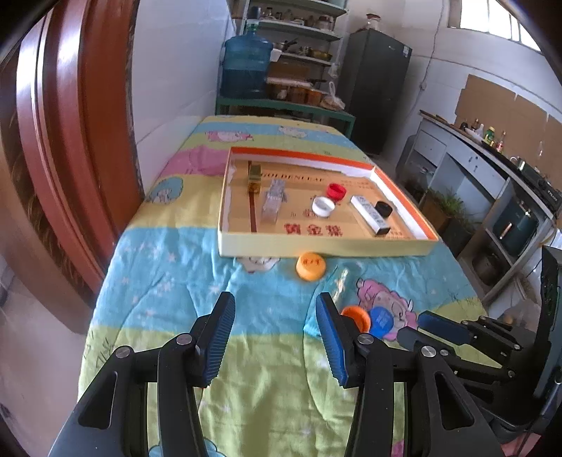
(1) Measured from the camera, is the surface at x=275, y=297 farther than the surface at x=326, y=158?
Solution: No.
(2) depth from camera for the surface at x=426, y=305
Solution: ~8.2in.
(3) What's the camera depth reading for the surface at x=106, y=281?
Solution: ~6.7in.
